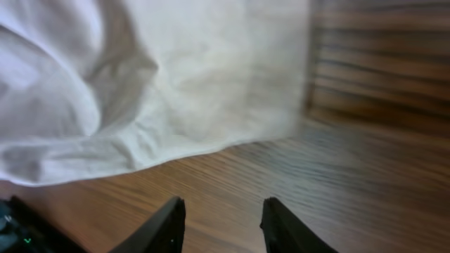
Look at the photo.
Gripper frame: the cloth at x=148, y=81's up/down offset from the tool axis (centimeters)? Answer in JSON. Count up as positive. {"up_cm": 3.4}
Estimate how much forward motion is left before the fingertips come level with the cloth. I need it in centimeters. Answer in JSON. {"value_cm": 8.0}
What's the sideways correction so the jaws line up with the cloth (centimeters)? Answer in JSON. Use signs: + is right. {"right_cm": -5.1}
